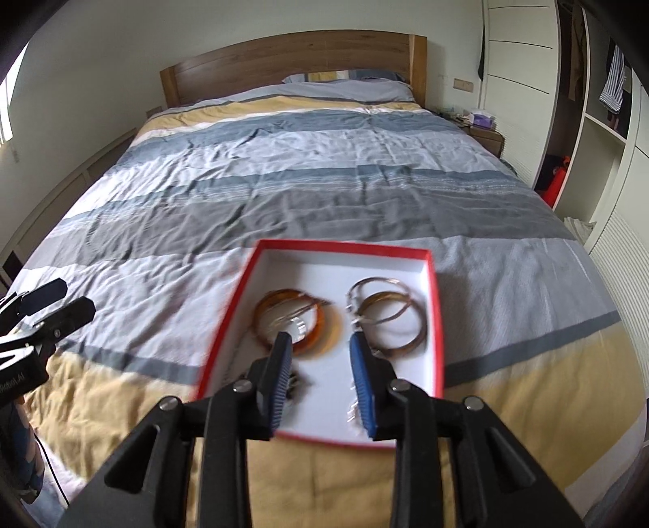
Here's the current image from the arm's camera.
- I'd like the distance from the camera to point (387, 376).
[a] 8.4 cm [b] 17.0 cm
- [a] 8.4 cm
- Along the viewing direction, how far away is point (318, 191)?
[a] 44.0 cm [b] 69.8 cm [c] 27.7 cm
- [a] 44.0 cm
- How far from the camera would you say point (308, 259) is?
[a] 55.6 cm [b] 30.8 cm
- [b] 30.8 cm
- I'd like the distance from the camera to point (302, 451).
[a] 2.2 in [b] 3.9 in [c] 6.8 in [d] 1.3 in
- [c] 6.8 in
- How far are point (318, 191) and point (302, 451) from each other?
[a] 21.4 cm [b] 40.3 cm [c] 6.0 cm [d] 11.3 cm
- [b] 40.3 cm
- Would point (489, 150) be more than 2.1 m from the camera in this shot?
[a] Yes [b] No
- [b] No
